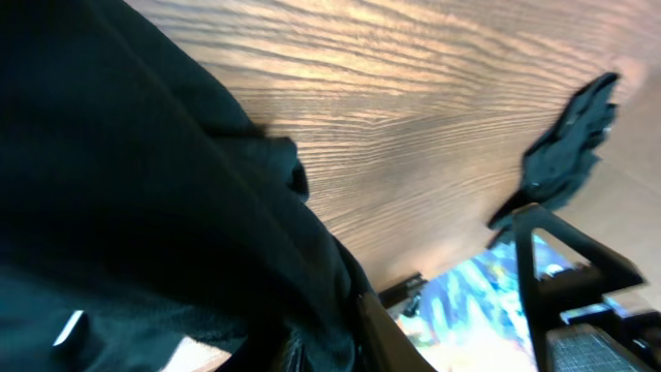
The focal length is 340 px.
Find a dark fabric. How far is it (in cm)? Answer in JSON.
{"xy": [561, 159], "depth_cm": 49.9}
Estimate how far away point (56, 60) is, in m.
0.11
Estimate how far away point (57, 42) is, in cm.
10.6
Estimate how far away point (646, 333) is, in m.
0.18
